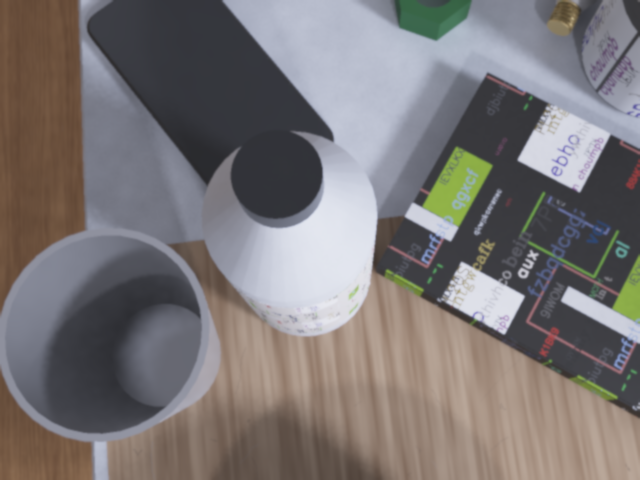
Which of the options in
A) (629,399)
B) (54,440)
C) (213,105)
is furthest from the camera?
(54,440)

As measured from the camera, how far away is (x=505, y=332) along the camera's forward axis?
404 mm

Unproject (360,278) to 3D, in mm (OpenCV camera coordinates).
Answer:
(17, 16, 341)

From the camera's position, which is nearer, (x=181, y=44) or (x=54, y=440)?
(x=181, y=44)

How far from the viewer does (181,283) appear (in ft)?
1.202

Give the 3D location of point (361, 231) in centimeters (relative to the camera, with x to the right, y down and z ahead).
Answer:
(1.5, -0.3, 30.6)

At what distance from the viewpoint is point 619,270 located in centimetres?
40.9

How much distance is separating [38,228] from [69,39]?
0.337 m

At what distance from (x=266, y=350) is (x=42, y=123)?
1091mm

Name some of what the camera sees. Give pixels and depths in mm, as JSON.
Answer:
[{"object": "bottle", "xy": [293, 229], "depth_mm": 282}]

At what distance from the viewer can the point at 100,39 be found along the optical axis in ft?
1.506

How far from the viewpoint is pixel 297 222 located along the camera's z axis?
0.894ft

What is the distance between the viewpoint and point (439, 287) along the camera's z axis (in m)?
0.410

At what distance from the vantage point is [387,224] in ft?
1.435

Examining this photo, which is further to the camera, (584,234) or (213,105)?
(213,105)

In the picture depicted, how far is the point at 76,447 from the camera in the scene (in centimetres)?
126.9

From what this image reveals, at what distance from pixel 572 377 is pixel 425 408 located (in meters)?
0.074
